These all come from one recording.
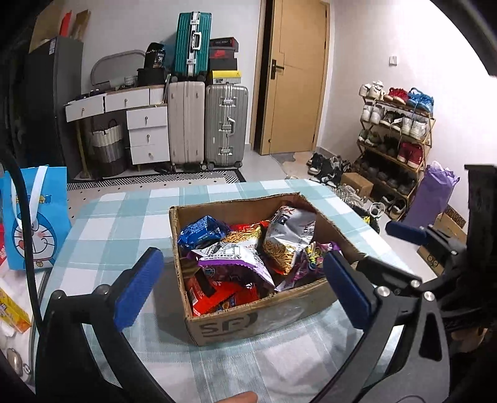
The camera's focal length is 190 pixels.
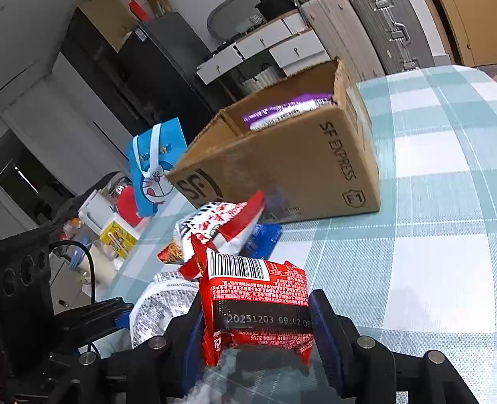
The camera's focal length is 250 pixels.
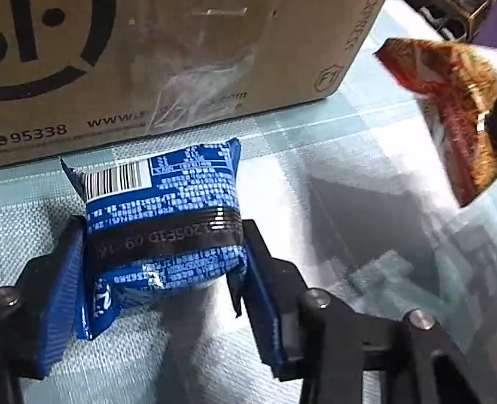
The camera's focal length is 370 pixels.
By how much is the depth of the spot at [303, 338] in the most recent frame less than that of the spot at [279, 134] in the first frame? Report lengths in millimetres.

2569 mm.

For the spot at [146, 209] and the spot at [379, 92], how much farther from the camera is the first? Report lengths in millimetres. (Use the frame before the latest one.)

405 mm.

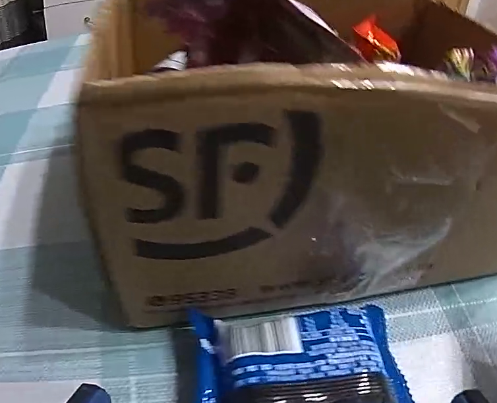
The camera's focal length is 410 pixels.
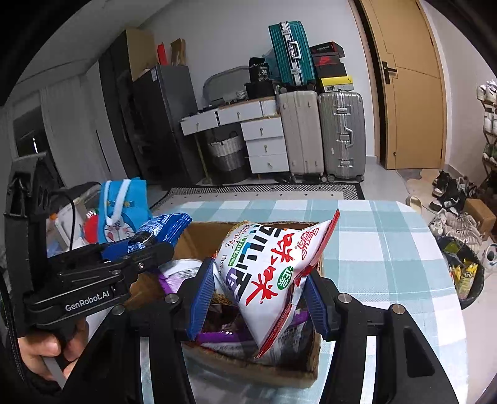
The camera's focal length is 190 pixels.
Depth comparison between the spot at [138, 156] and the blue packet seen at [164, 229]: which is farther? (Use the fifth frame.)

The spot at [138, 156].

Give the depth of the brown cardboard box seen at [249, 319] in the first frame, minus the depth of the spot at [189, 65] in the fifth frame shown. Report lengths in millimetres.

-1587 mm.

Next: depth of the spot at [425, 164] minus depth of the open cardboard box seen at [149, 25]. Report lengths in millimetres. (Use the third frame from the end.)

154 mm.

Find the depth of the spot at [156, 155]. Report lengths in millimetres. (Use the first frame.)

1929 mm.

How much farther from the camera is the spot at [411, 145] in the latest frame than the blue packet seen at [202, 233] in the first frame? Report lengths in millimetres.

1204 mm.

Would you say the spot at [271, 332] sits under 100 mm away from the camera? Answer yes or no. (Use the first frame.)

No.

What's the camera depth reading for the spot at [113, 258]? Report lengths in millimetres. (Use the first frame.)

335 mm.

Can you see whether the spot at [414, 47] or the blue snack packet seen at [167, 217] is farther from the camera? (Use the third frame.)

The spot at [414, 47].

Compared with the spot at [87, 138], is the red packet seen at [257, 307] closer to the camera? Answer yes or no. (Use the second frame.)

Yes.

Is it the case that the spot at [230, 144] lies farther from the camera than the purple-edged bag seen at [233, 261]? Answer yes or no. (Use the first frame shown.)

Yes.

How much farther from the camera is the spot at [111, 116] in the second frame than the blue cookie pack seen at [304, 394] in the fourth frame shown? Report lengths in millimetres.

2682 mm.

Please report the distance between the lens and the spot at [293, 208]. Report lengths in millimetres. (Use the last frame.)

482 mm.

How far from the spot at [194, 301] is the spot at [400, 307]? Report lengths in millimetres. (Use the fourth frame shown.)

120 mm.

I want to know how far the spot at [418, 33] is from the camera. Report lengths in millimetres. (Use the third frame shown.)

412 mm.

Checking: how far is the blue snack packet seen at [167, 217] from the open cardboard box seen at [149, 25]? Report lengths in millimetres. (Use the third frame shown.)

78 mm.

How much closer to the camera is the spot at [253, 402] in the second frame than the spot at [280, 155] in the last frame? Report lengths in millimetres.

1593 mm.

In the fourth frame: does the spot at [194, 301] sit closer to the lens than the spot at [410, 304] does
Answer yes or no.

Yes.

